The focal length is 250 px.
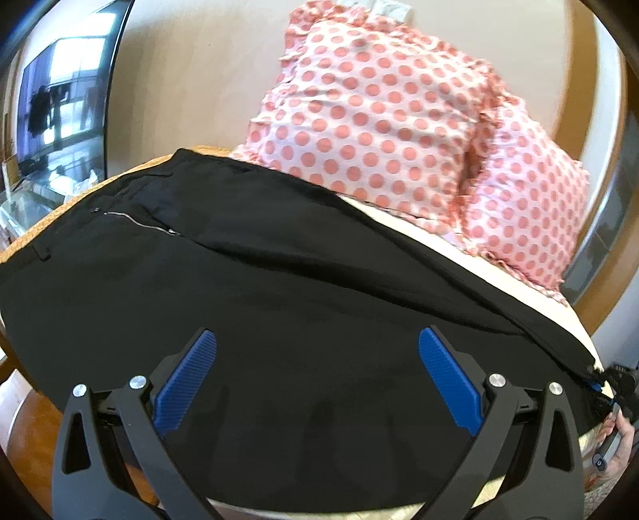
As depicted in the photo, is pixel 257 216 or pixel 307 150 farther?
pixel 307 150

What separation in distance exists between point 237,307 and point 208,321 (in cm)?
2.6

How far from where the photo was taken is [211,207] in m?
0.274

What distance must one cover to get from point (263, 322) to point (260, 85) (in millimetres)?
572

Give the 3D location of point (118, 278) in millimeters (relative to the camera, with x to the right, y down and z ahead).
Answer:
(-166, 14, 152)

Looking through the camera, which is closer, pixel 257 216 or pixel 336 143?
pixel 257 216

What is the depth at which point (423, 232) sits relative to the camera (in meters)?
0.435

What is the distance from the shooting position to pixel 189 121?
535 mm

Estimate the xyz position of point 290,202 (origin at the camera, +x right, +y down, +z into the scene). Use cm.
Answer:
(-3.9, -8.1, 32.9)

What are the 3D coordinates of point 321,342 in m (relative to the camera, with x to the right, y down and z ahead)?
(0.002, 0.060, 0.178)

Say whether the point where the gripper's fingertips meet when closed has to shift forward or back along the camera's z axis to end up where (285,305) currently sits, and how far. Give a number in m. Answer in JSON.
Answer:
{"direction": "forward", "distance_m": 0.064}

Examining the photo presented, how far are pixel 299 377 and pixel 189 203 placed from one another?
0.233 meters

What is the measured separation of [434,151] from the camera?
1.349 feet

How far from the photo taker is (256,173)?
41.2cm

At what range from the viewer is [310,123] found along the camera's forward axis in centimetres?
40.7

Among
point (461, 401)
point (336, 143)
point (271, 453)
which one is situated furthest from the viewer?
point (336, 143)

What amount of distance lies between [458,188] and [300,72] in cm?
44.7

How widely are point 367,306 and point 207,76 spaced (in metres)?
0.676

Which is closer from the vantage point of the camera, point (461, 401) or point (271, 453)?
point (461, 401)

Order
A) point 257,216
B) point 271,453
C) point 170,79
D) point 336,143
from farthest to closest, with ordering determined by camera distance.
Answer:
point 170,79 → point 336,143 → point 257,216 → point 271,453

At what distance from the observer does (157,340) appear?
0.130m

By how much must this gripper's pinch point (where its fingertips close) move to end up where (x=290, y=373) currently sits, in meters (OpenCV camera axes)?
(-0.019, 0.039, 0.019)

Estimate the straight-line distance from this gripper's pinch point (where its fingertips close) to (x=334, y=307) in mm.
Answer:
81

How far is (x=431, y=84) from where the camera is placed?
36.2cm

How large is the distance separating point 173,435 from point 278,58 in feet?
2.202

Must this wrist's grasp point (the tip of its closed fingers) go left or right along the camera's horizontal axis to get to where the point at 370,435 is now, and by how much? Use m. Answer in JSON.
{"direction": "right", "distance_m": 0.033}

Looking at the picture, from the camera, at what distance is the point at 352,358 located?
174 mm
